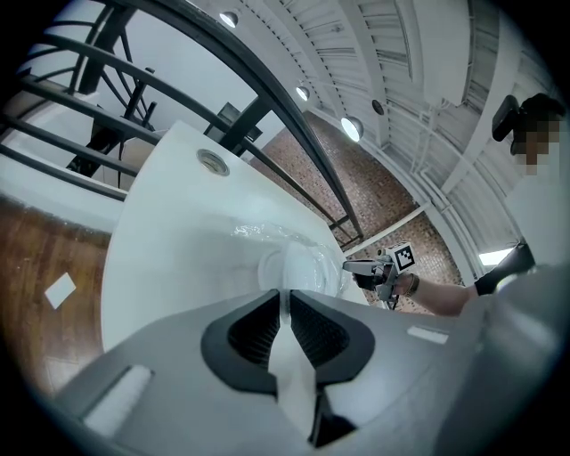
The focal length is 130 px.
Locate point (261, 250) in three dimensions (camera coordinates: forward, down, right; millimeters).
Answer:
(181, 36, -32)

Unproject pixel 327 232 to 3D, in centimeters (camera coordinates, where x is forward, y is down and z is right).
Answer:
(65.8, 3.7, 21.4)

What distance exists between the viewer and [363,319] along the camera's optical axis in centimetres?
5.7

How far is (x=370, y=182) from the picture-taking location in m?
2.942

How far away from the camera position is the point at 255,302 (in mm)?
86

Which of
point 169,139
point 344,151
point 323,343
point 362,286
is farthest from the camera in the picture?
point 344,151

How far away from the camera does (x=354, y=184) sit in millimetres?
3144

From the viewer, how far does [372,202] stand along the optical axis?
9.250 ft

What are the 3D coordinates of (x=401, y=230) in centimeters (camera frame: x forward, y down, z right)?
(232.3, 11.9, 245.7)

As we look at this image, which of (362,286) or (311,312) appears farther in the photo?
(362,286)

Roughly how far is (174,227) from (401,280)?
46.0cm

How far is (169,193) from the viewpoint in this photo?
11.5 cm

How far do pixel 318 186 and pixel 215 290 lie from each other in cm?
395.1

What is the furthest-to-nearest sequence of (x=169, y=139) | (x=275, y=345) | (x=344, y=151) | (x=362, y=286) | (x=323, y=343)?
1. (x=344, y=151)
2. (x=362, y=286)
3. (x=169, y=139)
4. (x=275, y=345)
5. (x=323, y=343)

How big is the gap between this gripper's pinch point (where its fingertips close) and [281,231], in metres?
0.162

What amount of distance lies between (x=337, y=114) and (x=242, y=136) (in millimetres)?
5010

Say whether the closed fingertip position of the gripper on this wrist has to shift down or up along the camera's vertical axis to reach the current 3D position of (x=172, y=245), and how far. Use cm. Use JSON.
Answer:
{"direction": "up", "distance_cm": 3.6}

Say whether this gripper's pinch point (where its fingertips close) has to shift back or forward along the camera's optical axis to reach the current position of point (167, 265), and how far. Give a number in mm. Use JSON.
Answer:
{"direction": "back", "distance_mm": 27}

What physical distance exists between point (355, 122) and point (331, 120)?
2710 millimetres

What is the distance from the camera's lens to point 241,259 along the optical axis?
152 mm

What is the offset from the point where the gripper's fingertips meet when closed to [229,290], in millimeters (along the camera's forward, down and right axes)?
(9, 12, -62)

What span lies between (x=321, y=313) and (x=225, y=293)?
0.088 m

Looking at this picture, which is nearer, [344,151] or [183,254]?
[183,254]

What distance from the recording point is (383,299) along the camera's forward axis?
0.285 m

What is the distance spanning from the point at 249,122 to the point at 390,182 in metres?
3.544

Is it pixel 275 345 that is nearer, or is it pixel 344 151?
pixel 275 345

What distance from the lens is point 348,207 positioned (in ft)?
4.069
